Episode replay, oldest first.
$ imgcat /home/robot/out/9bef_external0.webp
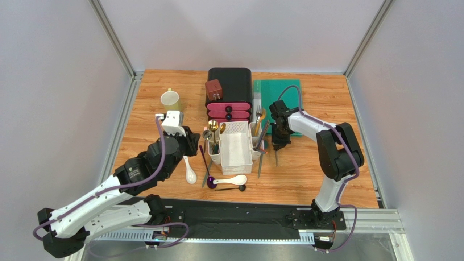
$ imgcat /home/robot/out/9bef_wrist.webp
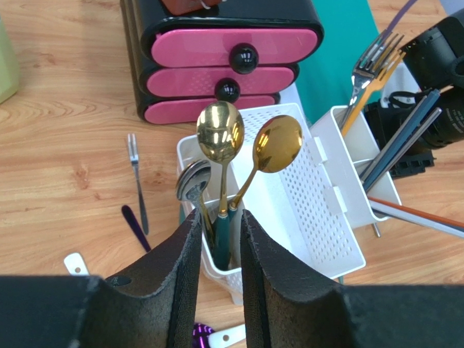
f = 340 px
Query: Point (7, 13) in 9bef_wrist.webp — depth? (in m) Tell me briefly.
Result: Estimated at 0.456 m.
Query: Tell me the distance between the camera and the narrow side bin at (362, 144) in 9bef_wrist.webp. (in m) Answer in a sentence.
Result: It's roughly 0.380 m from the lens.
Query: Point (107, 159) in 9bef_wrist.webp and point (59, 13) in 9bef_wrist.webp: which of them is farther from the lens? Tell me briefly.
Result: Point (59, 13) in 9bef_wrist.webp, by depth.
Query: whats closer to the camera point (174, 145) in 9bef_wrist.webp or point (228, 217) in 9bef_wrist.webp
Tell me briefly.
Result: Point (228, 217) in 9bef_wrist.webp.
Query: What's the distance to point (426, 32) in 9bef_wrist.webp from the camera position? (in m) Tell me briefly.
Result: 0.325 m.
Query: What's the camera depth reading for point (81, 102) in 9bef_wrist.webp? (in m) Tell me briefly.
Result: Somewhere near 0.438 m.
